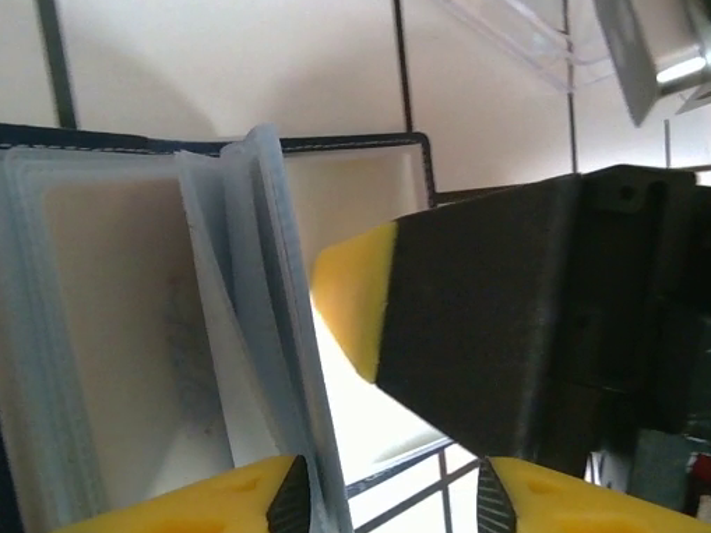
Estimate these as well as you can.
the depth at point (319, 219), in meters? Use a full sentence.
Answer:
Seen from the camera, point (319, 219) lies at a depth of 0.159 meters.
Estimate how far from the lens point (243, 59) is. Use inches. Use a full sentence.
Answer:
Point (243, 59) appears at a camera distance of 5.7 inches.
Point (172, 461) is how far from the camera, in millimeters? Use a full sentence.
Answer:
The z-distance from the camera to point (172, 461) is 132 millimeters.
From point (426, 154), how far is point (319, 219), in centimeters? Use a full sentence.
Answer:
The segment joining point (426, 154) and point (319, 219) has a length of 4.9 centimeters.
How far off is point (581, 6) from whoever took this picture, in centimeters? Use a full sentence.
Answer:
Point (581, 6) appears at a camera distance of 23.9 centimeters.
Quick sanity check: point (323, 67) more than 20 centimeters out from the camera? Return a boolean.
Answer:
False
